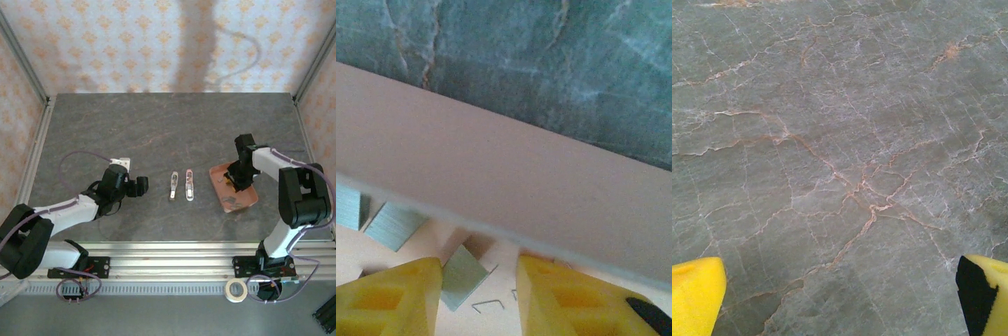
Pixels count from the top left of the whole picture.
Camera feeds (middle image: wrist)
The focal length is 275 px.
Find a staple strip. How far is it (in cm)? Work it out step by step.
Pixel: (460, 276)
Edge pixels: (444, 266), (472, 292)
Apparent size = √((472 − 444)² + (292 − 266)²) = 38 px
True size ≈ 1.3 cm
Depth = focal length × true size / apparent size = 275 × 1.3 / 38 = 9.4 cm
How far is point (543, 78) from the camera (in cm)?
6.0
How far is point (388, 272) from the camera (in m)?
0.077
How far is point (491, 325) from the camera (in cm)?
11.4
